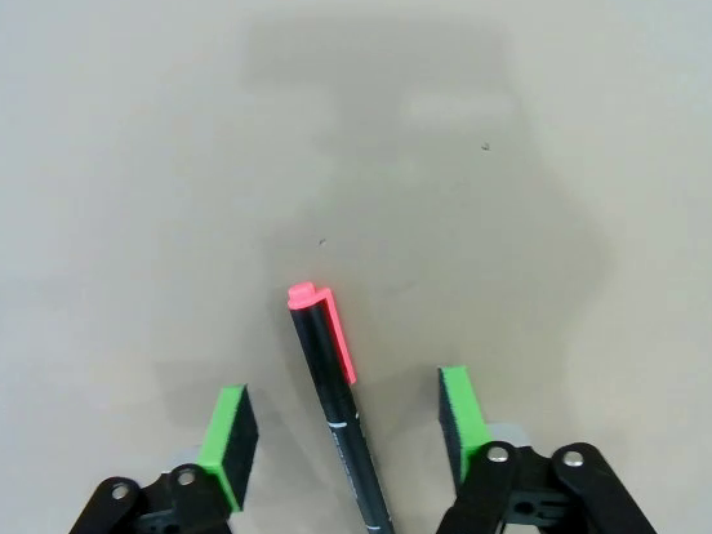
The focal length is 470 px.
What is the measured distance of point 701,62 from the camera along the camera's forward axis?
11.9 centimetres

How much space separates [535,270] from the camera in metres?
0.144

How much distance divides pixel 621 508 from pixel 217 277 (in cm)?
13.5

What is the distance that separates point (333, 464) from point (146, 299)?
0.094 meters

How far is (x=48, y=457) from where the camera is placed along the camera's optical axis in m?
0.186

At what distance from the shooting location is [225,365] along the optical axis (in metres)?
0.161

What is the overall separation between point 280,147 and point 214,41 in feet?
0.135

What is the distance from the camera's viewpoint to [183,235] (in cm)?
15.0

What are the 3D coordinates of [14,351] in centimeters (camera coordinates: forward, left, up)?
(17.0, 15.4, -3.8)

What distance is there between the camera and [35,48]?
0.441 ft

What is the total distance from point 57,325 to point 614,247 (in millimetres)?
212

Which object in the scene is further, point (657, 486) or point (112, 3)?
point (657, 486)

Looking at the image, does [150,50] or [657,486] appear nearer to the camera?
[150,50]

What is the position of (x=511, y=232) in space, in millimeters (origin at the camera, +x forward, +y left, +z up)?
(141, -49, 11)

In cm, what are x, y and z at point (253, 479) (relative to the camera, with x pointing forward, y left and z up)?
(17.5, 4.1, -8.7)

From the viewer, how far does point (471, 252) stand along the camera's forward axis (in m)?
0.144

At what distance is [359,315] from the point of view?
0.152 metres

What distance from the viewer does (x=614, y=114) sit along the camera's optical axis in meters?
0.128

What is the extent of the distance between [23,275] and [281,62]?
13.5 centimetres

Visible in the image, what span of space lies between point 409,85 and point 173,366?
12.8 centimetres
